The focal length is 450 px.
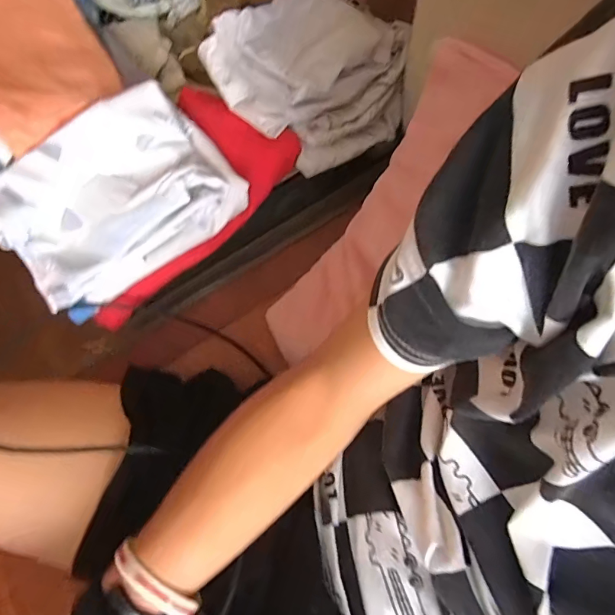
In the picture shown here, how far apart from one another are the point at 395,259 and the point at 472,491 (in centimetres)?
16.1

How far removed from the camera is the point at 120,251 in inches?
17.70

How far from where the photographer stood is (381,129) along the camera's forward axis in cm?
55.8

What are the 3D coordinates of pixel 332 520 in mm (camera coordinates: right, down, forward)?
(18, 155, 331)

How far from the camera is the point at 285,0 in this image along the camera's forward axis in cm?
56.0

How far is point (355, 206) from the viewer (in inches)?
23.02

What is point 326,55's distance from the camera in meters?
0.478

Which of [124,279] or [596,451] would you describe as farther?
[124,279]

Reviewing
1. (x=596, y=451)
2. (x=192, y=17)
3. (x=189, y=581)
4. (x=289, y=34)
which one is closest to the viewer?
(x=596, y=451)

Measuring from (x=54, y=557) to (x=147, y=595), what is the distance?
0.137 m

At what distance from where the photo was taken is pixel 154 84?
47.0 centimetres

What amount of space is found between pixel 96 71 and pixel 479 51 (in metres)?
0.409

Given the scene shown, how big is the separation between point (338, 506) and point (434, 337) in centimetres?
17.6

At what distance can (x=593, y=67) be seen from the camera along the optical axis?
145 millimetres

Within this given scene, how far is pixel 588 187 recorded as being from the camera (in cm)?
15.6

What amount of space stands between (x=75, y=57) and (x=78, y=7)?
0.098m

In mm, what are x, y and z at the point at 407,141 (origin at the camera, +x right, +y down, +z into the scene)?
(97, -163, 428)

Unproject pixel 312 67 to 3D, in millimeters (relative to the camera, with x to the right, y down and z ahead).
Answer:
(6, -265, 480)

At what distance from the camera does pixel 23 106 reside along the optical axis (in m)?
0.439

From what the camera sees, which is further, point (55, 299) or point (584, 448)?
point (55, 299)

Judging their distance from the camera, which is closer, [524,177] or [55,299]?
[524,177]

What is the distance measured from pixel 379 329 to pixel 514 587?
171 millimetres

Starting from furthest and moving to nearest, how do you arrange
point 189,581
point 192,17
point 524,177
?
point 192,17
point 189,581
point 524,177
